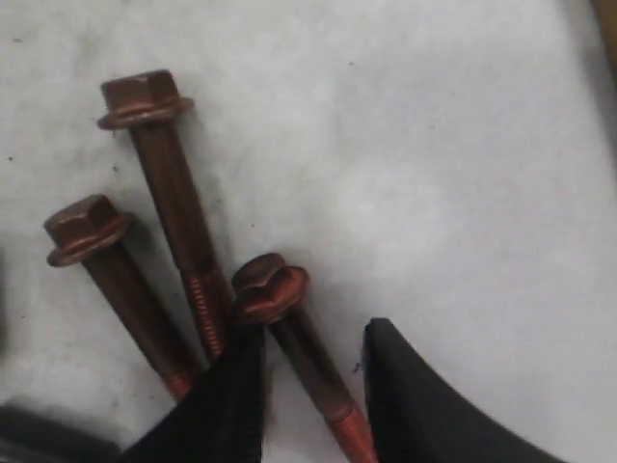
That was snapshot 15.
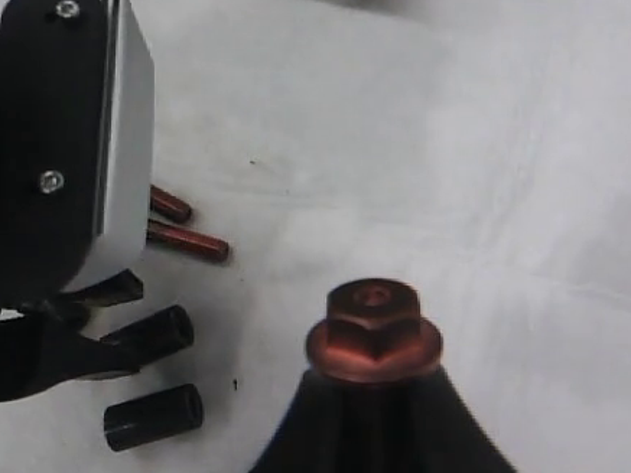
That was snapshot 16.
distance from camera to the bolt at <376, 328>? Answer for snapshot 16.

Its depth is about 0.097 m.

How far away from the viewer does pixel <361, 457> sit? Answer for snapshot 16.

Roughly 0.103 m.

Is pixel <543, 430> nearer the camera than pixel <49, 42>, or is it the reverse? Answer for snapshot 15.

Pixel <49, 42> is the nearer one.

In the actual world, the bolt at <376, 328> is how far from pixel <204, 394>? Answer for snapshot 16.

Close to 0.206 m.

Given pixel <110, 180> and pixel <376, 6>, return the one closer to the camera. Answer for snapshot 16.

Pixel <110, 180>, by the look of it.

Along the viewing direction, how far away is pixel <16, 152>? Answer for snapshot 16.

0.165 m.

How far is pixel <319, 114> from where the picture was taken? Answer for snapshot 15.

I'd estimate 0.097 m.

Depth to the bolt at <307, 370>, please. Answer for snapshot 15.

About 0.112 m from the camera.

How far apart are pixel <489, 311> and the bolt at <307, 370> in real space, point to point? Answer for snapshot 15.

About 0.046 m, straight-line.

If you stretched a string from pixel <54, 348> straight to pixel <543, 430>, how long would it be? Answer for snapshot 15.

roughly 0.127 m

